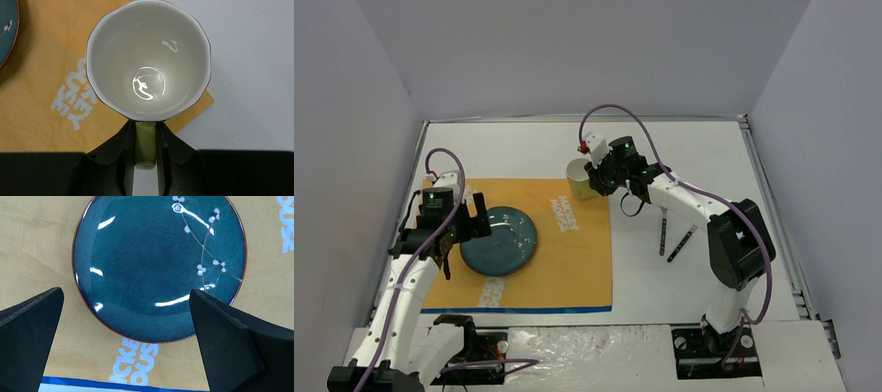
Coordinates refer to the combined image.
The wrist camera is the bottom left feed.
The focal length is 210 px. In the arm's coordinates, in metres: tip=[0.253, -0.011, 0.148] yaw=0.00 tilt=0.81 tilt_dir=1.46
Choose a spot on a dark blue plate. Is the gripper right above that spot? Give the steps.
Dark blue plate: pixel (159, 248)
Where the gripper would land: (118, 274)
Gap right in the picture ≈ 0.052 m
Gap up in the picture ≈ 0.033 m
Picture right, in the arm's axes = (cos(yaw), sin(yaw)) = (cos(0.00), sin(0.00)) = (1.000, 0.000)
Picture up, in the arm's axes = (-sin(yaw), cos(yaw)) = (0.000, 1.000)
Move = gap right * picture right + gap up * picture up = 0.052 * (1.000, 0.000) + 0.033 * (0.000, 1.000) = (0.052, 0.033) m
Goal = tip + move = (0.253, -0.011) + (0.052, 0.033) = (0.305, 0.022) m
Length of the move = sqrt(0.052^2 + 0.033^2) = 0.062 m
Lined up (within 0.02 m)? 0.062 >= 0.02, so no
